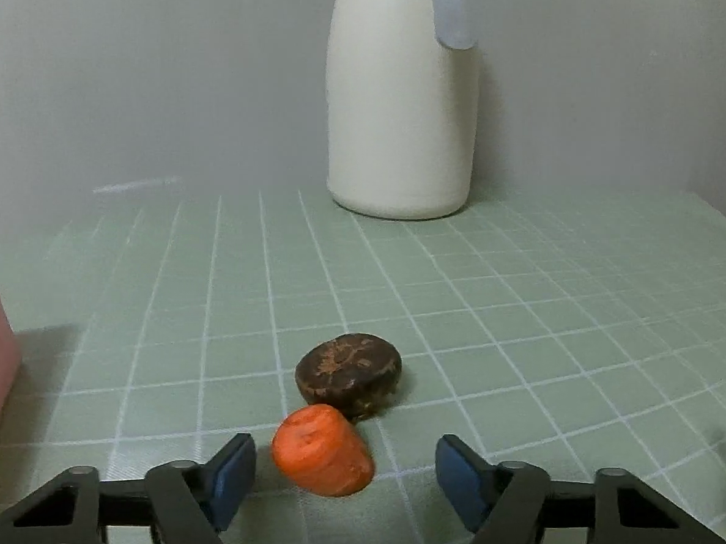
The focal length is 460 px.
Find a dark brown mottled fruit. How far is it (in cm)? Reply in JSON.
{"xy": [351, 373], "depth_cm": 17.4}
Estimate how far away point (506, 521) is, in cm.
7.7
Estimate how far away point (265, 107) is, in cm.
41.5
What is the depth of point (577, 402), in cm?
19.5
